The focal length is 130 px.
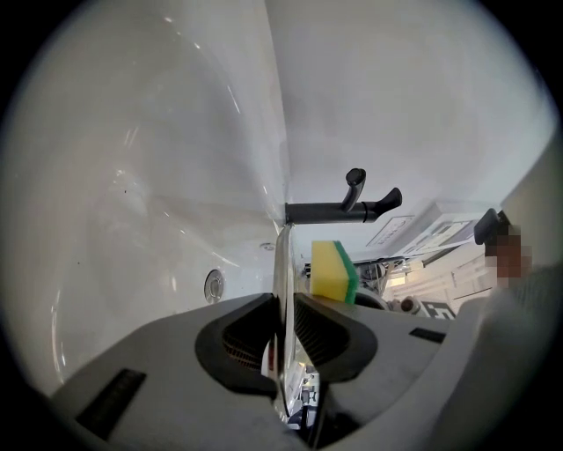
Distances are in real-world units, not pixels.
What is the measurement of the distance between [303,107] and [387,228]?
1.776ft

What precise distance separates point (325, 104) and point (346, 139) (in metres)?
0.073

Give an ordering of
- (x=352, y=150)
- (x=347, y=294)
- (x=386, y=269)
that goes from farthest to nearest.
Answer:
(x=386, y=269) → (x=352, y=150) → (x=347, y=294)

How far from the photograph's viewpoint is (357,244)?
580 mm

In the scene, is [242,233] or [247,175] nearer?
[247,175]

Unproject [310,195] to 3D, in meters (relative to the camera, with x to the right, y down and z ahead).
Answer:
(0.064, -0.072, 0.316)

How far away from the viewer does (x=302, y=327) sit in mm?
88

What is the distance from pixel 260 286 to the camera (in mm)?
379

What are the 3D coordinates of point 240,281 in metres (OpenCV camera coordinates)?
(-0.099, 0.127, 0.283)

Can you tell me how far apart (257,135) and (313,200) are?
25.3cm

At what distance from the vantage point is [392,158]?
0.738ft

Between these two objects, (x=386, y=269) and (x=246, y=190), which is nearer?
(x=246, y=190)

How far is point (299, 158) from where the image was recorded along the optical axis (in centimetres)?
23.5

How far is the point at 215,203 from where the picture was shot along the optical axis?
4.77 inches

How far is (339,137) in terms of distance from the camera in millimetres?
200

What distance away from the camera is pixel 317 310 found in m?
0.074

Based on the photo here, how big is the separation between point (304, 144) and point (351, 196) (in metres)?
0.121
